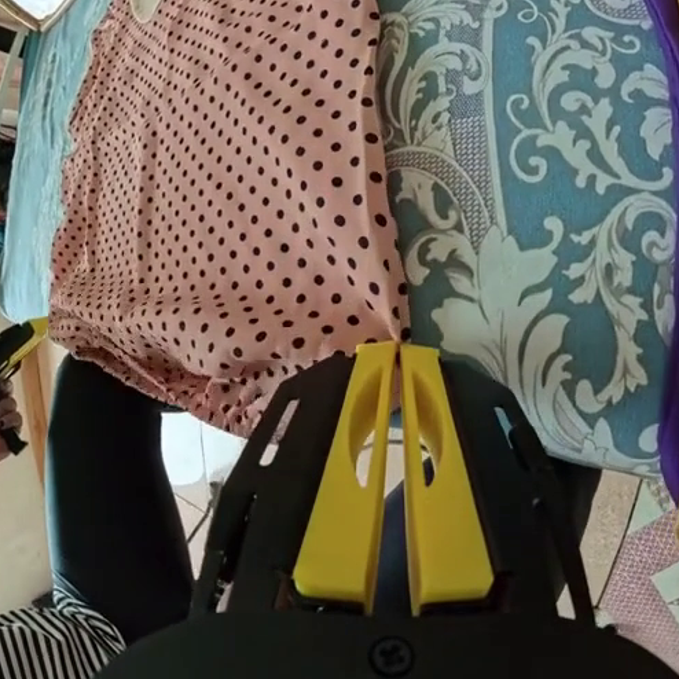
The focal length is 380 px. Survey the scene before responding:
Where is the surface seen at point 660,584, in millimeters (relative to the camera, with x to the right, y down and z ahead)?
(781, 609, 609)

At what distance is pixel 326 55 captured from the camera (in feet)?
0.801

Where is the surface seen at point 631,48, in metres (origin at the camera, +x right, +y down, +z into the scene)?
(0.156, -0.169, 0.140)

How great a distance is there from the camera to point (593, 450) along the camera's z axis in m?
0.174

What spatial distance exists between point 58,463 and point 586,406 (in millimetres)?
633

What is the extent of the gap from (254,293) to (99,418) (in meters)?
0.366

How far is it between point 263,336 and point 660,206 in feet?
0.867

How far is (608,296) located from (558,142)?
8.8 cm

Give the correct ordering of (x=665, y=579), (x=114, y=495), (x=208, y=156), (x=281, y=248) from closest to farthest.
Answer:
(x=281, y=248)
(x=208, y=156)
(x=114, y=495)
(x=665, y=579)

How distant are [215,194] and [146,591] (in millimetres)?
466

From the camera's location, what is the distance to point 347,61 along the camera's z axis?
235 mm

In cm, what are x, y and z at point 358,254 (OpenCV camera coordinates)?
(1.1, -5.2, 23.5)

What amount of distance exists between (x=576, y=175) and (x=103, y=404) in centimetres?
59.0

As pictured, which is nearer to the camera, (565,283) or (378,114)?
(565,283)

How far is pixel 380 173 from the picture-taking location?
0.231 metres

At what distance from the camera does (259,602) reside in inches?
2.17

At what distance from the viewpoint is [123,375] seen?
0.457 m

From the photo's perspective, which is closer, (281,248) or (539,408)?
(539,408)

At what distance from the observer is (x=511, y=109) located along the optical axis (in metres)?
0.185

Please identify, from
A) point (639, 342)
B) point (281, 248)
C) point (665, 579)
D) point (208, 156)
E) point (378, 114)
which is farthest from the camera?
point (665, 579)

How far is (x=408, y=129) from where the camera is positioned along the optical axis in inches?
8.82

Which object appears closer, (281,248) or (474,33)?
(474,33)

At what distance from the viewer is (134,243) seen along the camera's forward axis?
410 millimetres
